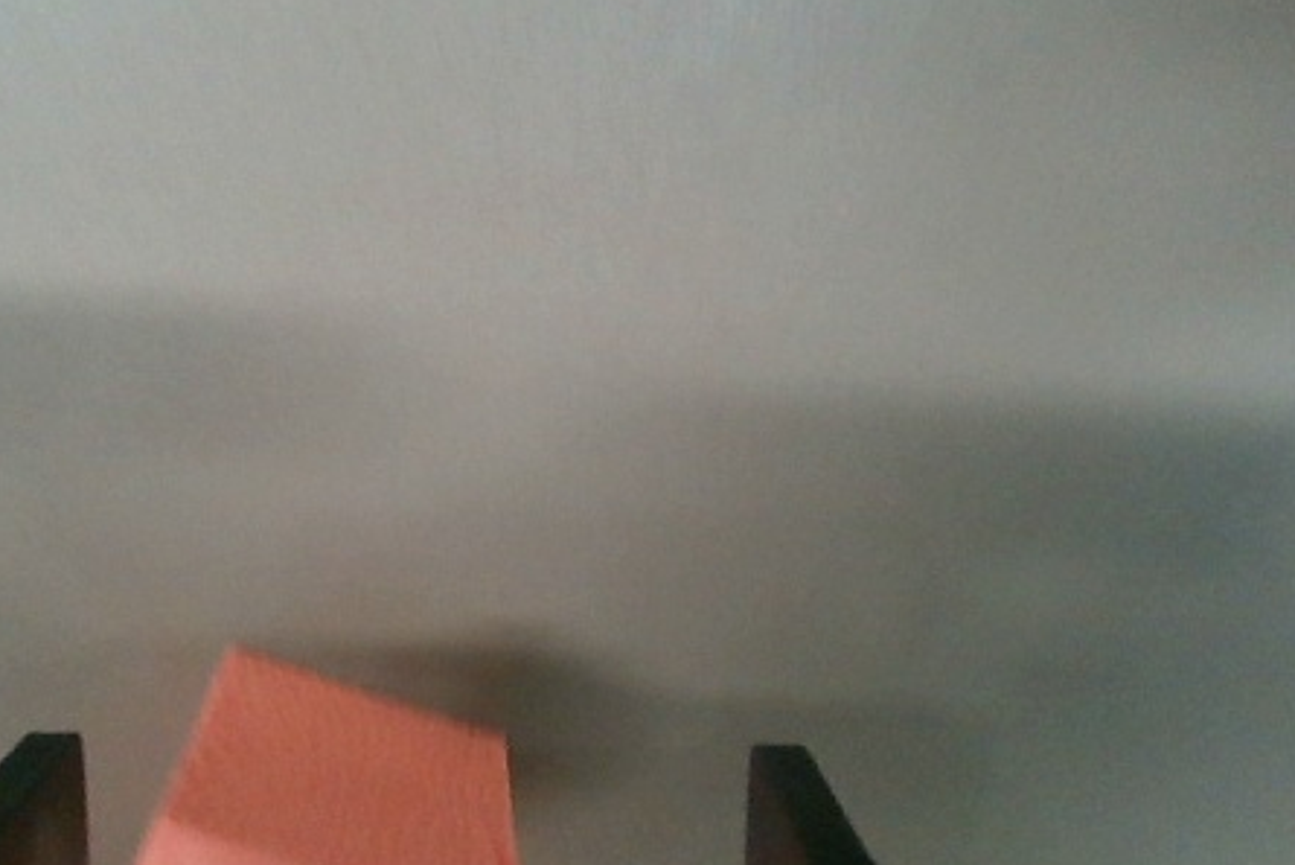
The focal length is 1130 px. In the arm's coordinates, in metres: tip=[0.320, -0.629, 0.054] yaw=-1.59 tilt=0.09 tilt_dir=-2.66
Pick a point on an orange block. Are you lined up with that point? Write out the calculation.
Orange block: pixel (327, 863)
Spot straight below the gripper: (422, 703)
Error right in the picture ~ -0.013 m
Error up in the picture ~ -0.004 m
Picture right, in the arm's axes = (cos(yaw), sin(yaw)) = (cos(-1.59), sin(-1.59)) = (-0.019, -1.000)
Picture up, in the arm's axes = (-sin(yaw), cos(yaw)) = (1.000, -0.019)
Move = error right * picture right + error up * picture up = -0.013 * (-0.019, -1.000) + (-0.004) * (1.000, -0.019) = (-0.004, 0.013) m
New position = tip + move = (0.320, -0.629) + (-0.004, 0.013) = (0.316, -0.616) m
Distance to move = sqrt((-0.004)**2 + 0.013**2) = 0.014 m
Lined up (within 0.02 m)? 0.014 < 0.02, so yes
